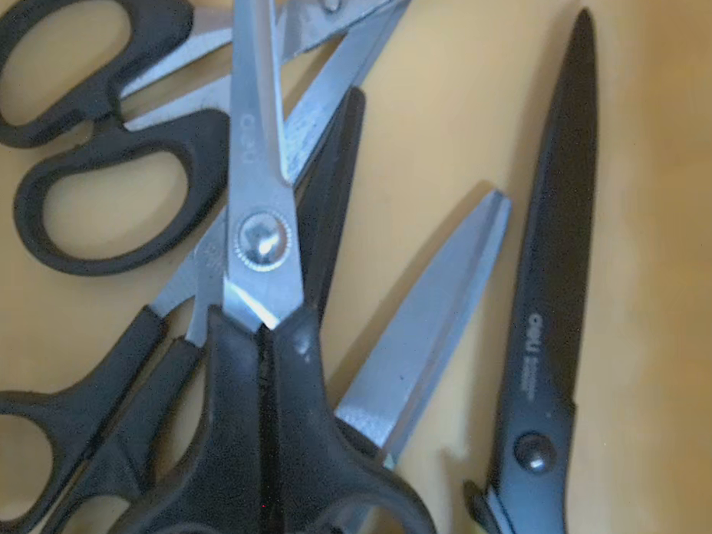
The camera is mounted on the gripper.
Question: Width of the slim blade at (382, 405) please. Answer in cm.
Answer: 1.3 cm

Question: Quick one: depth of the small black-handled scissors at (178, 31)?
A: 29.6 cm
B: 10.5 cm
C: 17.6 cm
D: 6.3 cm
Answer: B

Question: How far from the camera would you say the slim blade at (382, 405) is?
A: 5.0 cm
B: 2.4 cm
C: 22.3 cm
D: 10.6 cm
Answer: D

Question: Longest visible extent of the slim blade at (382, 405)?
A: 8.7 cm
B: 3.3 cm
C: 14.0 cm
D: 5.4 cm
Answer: D

